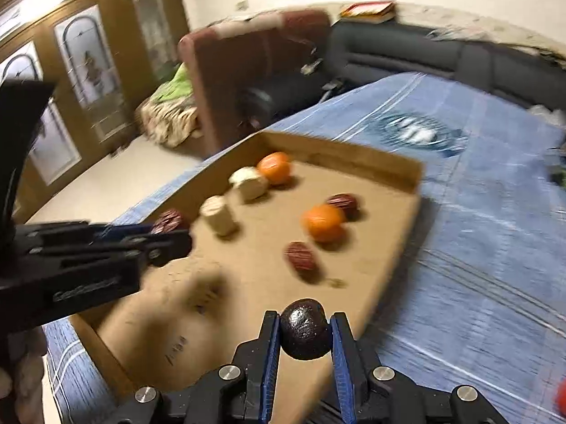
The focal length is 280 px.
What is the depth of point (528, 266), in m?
0.20
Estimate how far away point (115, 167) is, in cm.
220.1
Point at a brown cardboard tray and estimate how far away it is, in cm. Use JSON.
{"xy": [166, 334], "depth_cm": 19.1}
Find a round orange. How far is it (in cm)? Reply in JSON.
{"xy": [274, 167], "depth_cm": 27.9}
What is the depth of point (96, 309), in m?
0.20
